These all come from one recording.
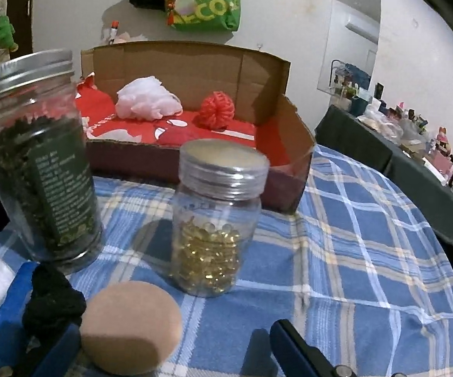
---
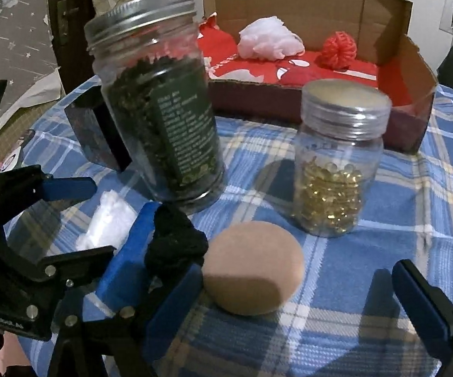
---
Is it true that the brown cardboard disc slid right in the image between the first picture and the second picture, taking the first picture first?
Yes
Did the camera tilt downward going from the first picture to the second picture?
Yes
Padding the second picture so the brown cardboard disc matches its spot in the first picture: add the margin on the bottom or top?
Top
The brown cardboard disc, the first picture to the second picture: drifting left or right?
Right
